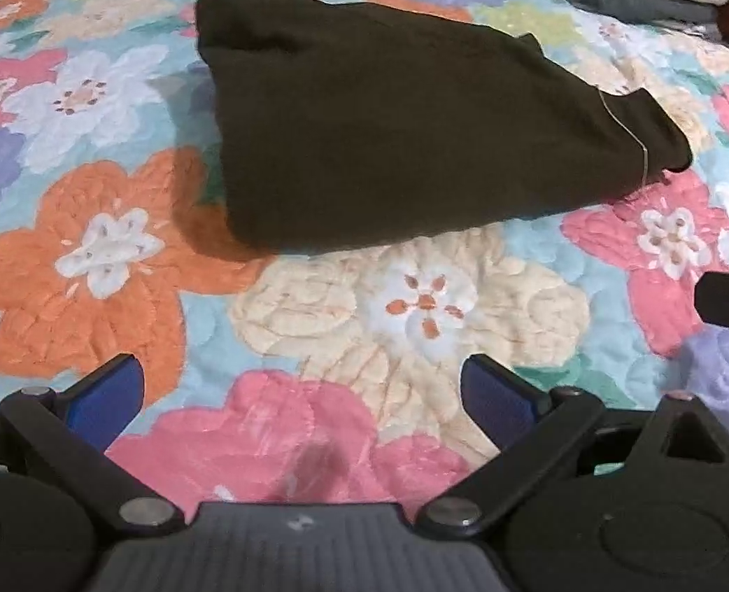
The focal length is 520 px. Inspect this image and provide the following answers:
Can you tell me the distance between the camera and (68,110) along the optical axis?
344 mm

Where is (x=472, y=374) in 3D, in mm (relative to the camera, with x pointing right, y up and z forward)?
(31, -22, 144)

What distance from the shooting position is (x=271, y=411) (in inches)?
8.42

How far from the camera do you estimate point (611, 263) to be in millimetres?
273

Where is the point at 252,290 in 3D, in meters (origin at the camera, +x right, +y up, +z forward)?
(-0.054, 0.002, 0.251)

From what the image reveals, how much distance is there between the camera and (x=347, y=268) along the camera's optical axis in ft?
0.86

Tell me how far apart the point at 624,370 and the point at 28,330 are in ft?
0.97

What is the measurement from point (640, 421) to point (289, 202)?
19.7 cm

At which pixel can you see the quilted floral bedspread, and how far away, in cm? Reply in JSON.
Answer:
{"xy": [81, 255], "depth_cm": 25.4}

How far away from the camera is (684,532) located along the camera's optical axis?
0.06 m

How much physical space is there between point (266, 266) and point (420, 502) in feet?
0.45

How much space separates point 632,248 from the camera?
280mm

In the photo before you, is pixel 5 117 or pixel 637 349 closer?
pixel 637 349

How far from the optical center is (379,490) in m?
0.20

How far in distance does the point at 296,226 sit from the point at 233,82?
0.328 ft

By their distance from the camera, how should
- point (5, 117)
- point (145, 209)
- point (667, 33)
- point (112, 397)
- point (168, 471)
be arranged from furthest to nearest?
point (667, 33)
point (5, 117)
point (145, 209)
point (168, 471)
point (112, 397)

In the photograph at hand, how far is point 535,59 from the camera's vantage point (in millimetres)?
345

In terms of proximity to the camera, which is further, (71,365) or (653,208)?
(653,208)
